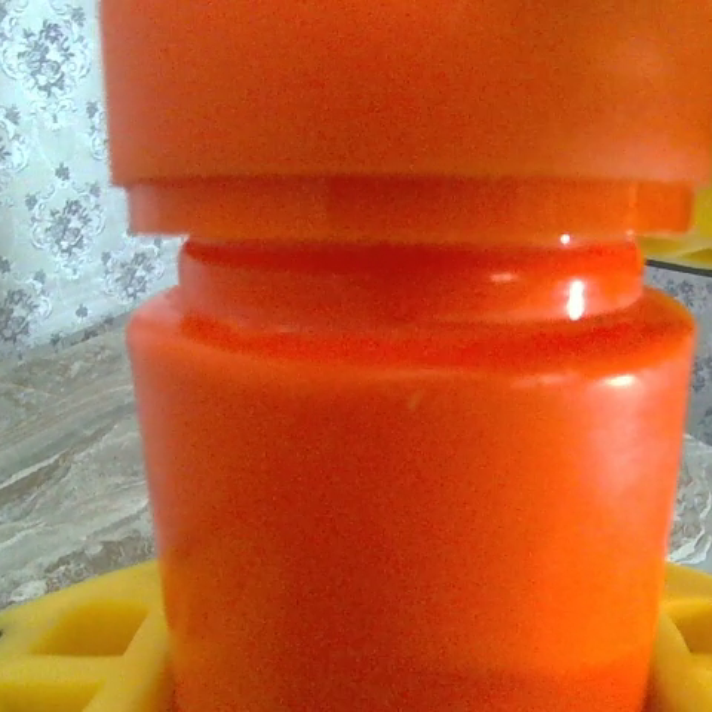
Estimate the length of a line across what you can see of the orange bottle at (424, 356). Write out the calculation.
Physical size ≈ 5.0 cm
Endpoints: (131, 356), (690, 356)
Apparent size = 690 - 131 = 559 px
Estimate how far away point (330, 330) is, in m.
0.047
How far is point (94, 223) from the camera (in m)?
0.501
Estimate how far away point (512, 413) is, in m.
0.045
